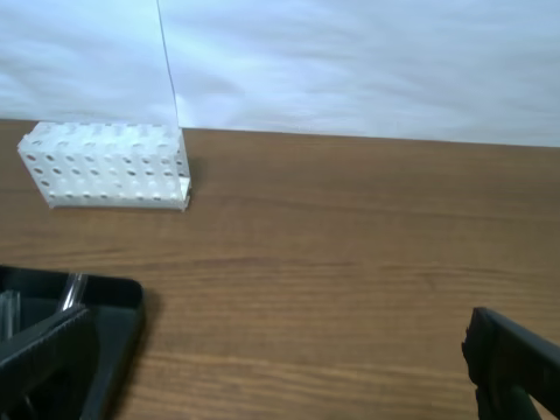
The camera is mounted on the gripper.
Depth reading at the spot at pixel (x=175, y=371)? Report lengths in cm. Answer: 33.8 cm.
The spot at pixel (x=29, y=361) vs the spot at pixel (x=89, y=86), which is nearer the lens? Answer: The spot at pixel (x=29, y=361).
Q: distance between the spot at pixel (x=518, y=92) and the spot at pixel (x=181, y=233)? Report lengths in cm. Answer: 52.3 cm.
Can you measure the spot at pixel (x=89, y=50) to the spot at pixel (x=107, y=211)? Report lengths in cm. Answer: 24.7 cm.
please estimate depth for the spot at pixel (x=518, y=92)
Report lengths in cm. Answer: 55.8 cm.
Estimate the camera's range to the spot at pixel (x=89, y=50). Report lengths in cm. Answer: 55.0 cm.
